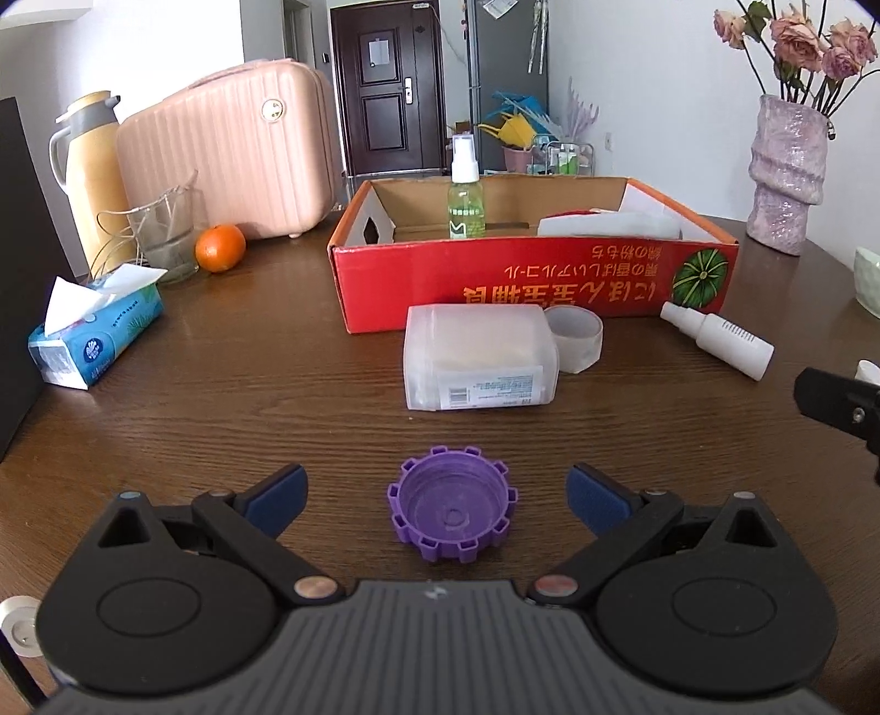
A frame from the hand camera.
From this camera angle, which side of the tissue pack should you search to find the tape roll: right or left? right
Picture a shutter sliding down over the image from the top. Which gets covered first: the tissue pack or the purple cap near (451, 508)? the tissue pack
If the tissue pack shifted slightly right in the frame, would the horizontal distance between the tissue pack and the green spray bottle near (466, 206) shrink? yes
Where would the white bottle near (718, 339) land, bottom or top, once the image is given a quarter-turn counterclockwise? top
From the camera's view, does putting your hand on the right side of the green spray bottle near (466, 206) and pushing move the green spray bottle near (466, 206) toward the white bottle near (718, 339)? no
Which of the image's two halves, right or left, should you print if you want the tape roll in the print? right
